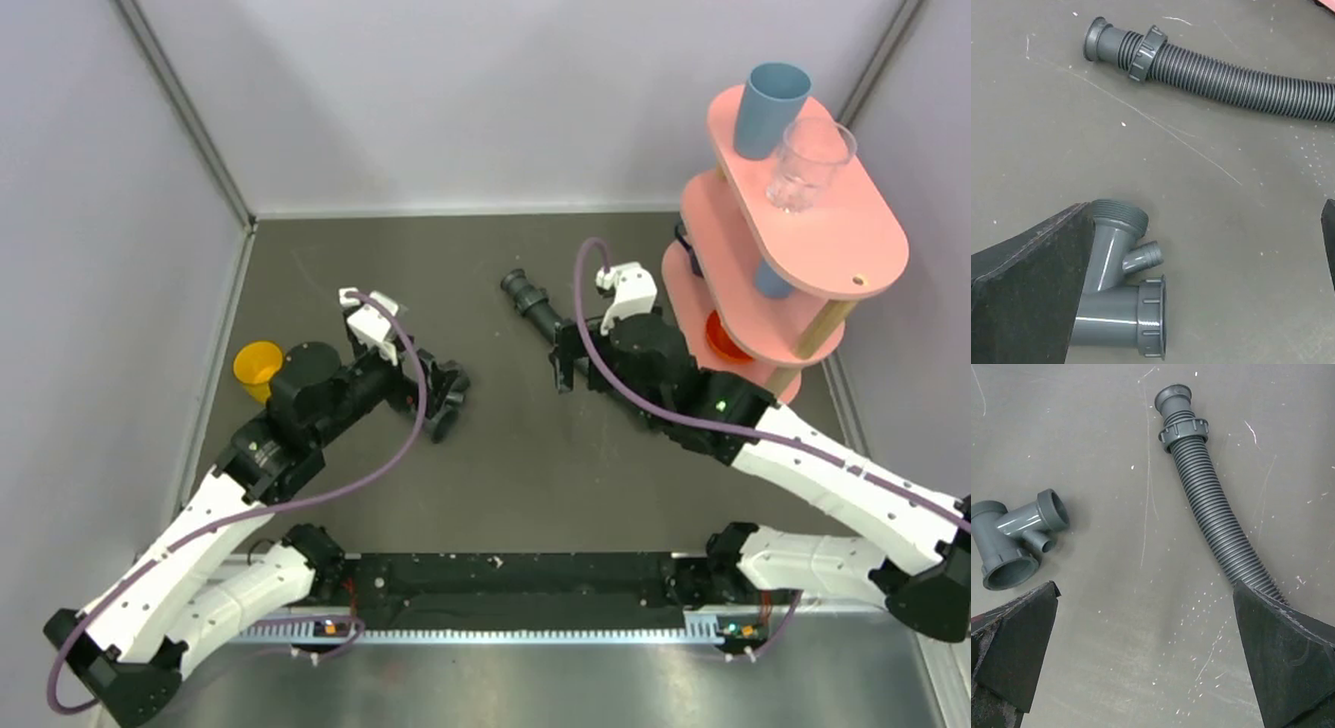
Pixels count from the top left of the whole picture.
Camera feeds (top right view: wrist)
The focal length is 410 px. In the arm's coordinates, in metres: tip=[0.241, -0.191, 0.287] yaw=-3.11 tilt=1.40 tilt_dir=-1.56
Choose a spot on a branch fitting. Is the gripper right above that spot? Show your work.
Branch fitting: pixel (1119, 286)
Spot straight below the gripper: (1182, 328)
Gap right in the picture ~ -0.056 m
Gap up in the picture ~ 0.027 m
Picture right, in the arm's axes = (cos(yaw), sin(yaw)) = (cos(-3.11), sin(-3.11)) = (-1.000, -0.032)
Picture up, in the arm's axes = (-sin(yaw), cos(yaw)) = (0.032, -1.000)
Move = gap right * picture right + gap up * picture up = -0.056 * (-1.000, -0.032) + 0.027 * (0.032, -1.000) = (0.057, -0.025) m
Goal = tip + move = (0.241, -0.191) + (0.057, -0.025) = (0.298, -0.216) m
Length of the move = sqrt(0.057**2 + (-0.025)**2) = 0.062 m
Lined up (within 0.02 m)? 0.062 >= 0.02, so no
